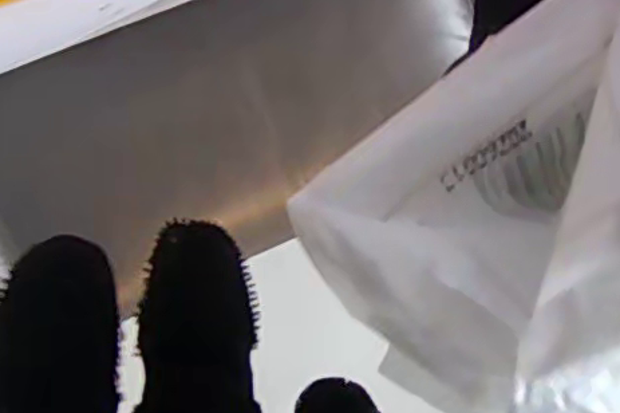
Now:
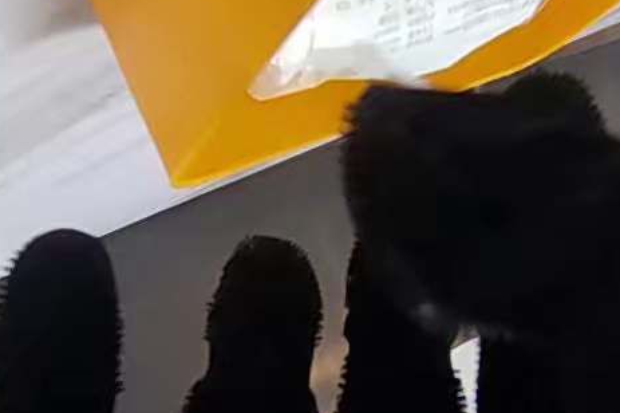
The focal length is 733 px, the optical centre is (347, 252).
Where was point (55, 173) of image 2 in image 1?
out of view
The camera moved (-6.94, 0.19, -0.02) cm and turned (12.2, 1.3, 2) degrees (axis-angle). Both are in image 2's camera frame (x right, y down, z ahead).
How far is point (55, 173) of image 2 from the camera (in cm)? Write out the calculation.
Match in image 1: out of view, so can't triangulate
Estimated depth ~ 32.8 cm
